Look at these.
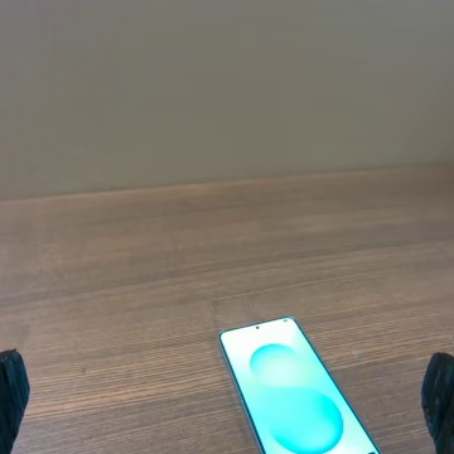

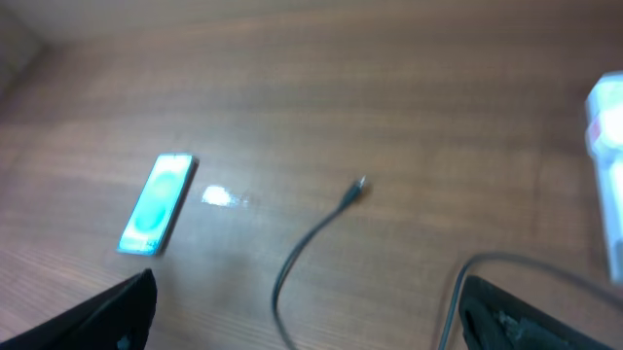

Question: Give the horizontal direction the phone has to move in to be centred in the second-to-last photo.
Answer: left

